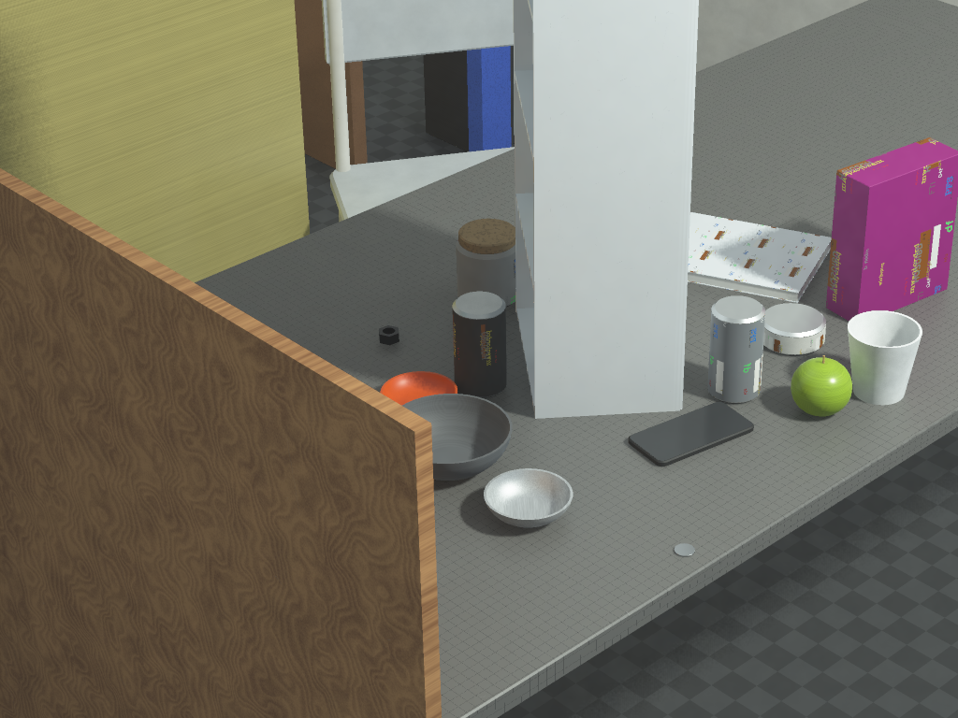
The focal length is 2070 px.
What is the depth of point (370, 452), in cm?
192.2
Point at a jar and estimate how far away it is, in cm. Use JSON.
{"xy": [486, 258], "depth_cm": 274.1}
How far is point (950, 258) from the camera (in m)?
2.789
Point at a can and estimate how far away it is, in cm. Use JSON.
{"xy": [736, 349], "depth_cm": 253.3}
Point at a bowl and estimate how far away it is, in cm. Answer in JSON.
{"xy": [463, 433], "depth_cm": 251.1}
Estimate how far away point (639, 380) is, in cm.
254.0
